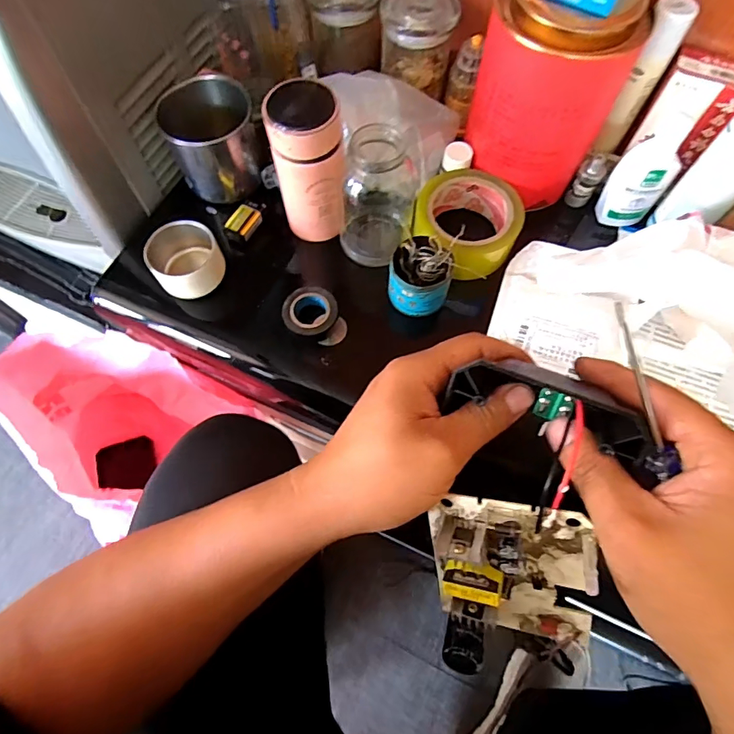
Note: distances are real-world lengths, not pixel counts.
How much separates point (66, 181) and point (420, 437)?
415mm

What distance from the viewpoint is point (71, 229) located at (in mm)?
514

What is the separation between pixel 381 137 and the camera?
1.266 feet

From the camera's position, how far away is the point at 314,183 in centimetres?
41.5

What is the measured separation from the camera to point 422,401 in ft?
0.764

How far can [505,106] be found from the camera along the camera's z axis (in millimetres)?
405

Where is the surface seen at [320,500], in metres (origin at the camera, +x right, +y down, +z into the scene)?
(-0.023, 0.067, 0.228)

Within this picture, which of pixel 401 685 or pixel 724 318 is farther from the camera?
pixel 401 685

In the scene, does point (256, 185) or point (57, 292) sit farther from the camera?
point (57, 292)

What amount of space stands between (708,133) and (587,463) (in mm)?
408

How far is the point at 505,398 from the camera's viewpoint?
9.41 inches

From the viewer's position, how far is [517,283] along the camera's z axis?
451 mm

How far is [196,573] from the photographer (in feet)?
0.758

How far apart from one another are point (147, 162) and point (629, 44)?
457mm

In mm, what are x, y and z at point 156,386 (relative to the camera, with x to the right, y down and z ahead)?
(-265, 24, 573)

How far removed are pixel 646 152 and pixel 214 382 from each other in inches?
19.97

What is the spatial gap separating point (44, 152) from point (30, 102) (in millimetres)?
41

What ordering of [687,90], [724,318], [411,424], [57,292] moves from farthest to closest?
[57,292] > [687,90] > [724,318] > [411,424]

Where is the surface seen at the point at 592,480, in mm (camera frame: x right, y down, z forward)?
(103, 52, 208)

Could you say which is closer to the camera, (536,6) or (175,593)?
(175,593)

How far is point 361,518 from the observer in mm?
224

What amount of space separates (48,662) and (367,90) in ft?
1.666

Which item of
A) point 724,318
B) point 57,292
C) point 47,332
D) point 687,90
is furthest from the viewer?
point 47,332
